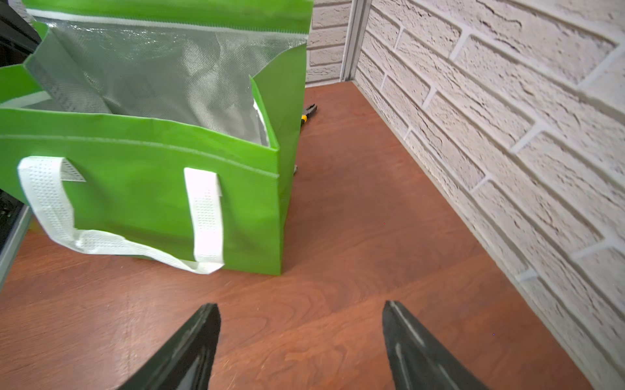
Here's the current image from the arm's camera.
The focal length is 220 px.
(1) Check whether the bag at pixel (142, 188) lies right of the TCP.
Solution: no
(2) Along the approach axis, how far is the bag at pixel (142, 188) ahead of the jaws (inches)? Leave out the unit.
Solution: 4.9
